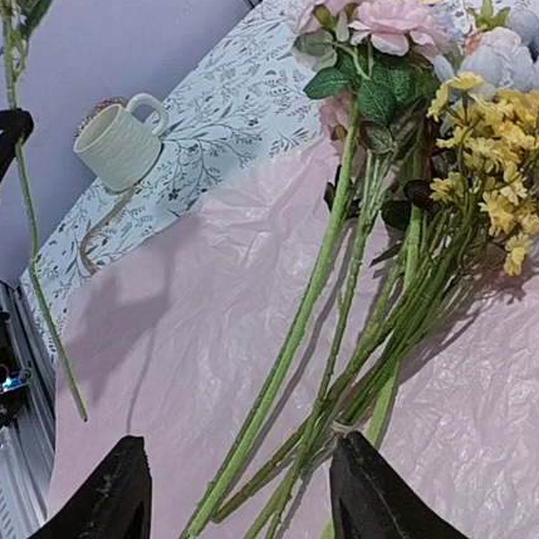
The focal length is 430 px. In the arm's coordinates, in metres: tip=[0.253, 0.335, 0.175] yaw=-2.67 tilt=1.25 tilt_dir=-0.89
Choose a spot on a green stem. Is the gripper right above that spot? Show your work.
Green stem: at (216, 489)
Spot straight below the gripper: (402, 494)
Offset right in the picture ≈ -0.119 m
Offset up in the picture ≈ 0.022 m
Picture right, in the arm's axes = (cos(yaw), sin(yaw)) = (cos(-2.67), sin(-2.67)) = (-0.891, -0.454)
Picture up, in the arm's axes = (-sin(yaw), cos(yaw)) = (0.454, -0.891)
Move = offset right × picture right + offset up × picture up = -0.119 × (-0.891, -0.454) + 0.022 × (0.454, -0.891) = (0.116, 0.034) m
Goal = tip + move = (0.253, 0.335) + (0.116, 0.034) = (0.369, 0.369) m
Distance to move = √(0.116² + 0.034²) = 0.121 m
Lined up (within 0.02 m)? 0.121 ≥ 0.02, so no
